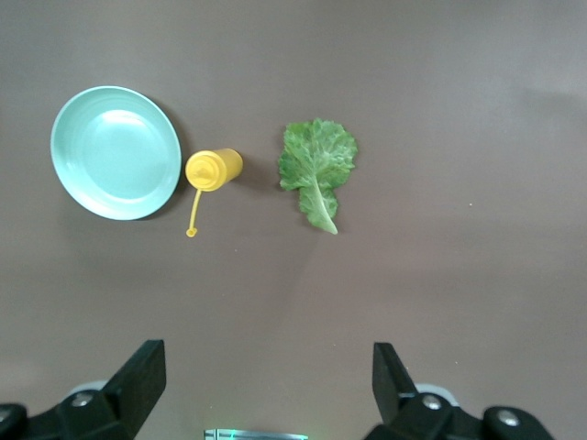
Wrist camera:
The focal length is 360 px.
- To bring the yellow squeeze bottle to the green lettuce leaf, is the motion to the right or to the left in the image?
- right
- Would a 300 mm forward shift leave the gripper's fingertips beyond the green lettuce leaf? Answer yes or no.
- no
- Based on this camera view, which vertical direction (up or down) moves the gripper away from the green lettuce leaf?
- down
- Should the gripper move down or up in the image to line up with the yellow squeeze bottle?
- up
